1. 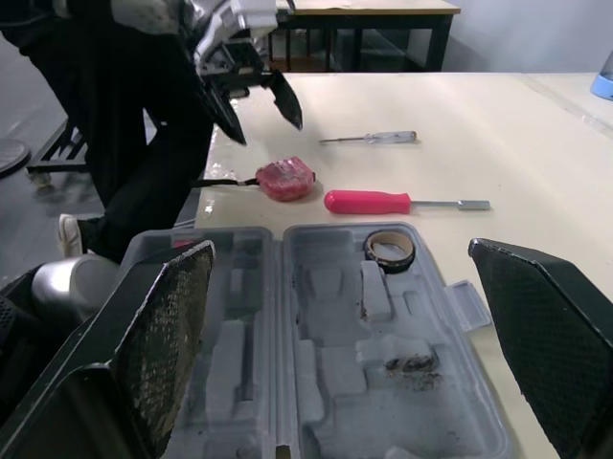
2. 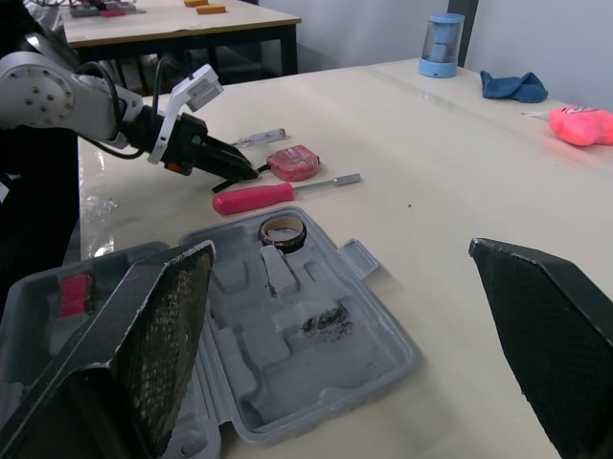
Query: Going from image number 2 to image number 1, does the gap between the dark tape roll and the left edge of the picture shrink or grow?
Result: grow
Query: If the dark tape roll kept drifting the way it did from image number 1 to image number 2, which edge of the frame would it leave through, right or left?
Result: left
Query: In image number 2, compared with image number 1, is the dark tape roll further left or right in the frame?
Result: left
